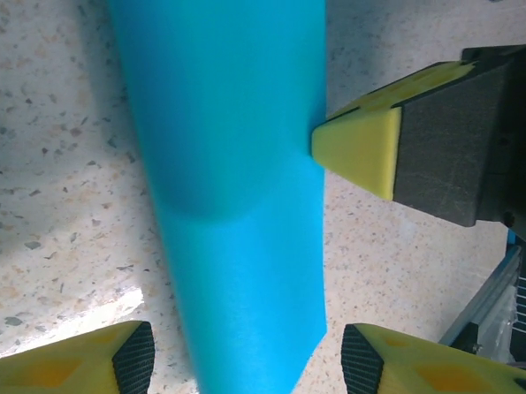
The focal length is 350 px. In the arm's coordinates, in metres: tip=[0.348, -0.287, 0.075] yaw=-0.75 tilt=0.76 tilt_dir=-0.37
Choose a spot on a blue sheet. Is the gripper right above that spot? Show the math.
Blue sheet: at (226, 75)
Spot straight below the gripper: (143, 269)
Offset right in the image ~ 0.018 m
Offset up in the image ~ 0.073 m
Image right, in the arm's axes = (cos(yaw), sin(yaw)) = (cos(-0.75), sin(-0.75)) = (0.732, -0.682)
Image up, in the arm's axes = (-sin(yaw), cos(yaw)) = (0.682, 0.732)
Move = offset right * image right + offset up * image up = 0.018 * (0.732, -0.682) + 0.073 * (0.682, 0.732) = (0.063, 0.041) m
New position = tip + move = (0.348, -0.287) + (0.063, 0.041) = (0.411, -0.246) m
Length of the move = sqrt(0.063**2 + 0.041**2) = 0.075 m
Lined up (within 0.02 m)? 0.075 >= 0.02, so no
